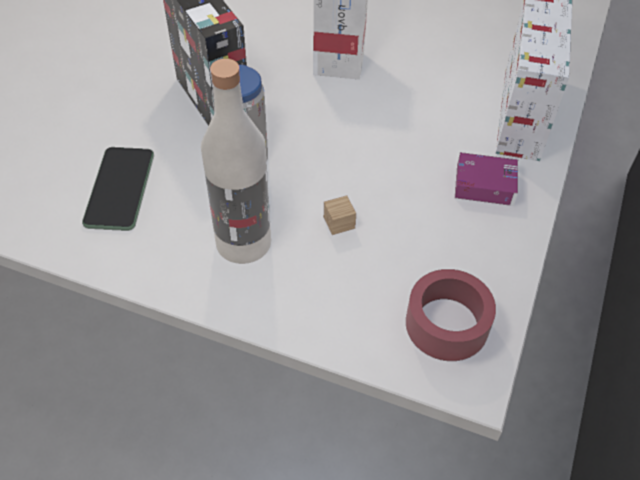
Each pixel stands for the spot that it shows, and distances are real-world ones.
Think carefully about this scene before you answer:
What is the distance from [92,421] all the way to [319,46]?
35.74 inches

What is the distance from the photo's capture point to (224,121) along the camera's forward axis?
0.850m

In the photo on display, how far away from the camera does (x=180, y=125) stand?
1.184 m

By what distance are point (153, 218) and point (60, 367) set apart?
74.1 centimetres

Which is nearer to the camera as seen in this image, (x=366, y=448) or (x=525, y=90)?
(x=525, y=90)

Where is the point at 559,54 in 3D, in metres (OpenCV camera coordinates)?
(0.327, -0.254, 1.046)

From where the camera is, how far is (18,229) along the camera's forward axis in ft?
3.463

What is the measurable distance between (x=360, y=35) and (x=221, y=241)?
0.415 metres

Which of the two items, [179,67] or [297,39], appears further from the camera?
[297,39]

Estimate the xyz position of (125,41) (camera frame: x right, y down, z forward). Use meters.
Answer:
(-0.332, -0.339, 1.307)

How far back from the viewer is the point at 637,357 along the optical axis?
127.4 centimetres

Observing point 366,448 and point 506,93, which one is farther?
point 366,448

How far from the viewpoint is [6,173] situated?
1.119m

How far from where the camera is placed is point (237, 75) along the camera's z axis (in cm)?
80.9

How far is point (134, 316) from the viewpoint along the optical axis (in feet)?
5.710

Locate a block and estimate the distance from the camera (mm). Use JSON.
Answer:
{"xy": [339, 215], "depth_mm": 1033}

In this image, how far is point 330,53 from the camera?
1.220 metres

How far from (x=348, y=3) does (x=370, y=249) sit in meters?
0.380
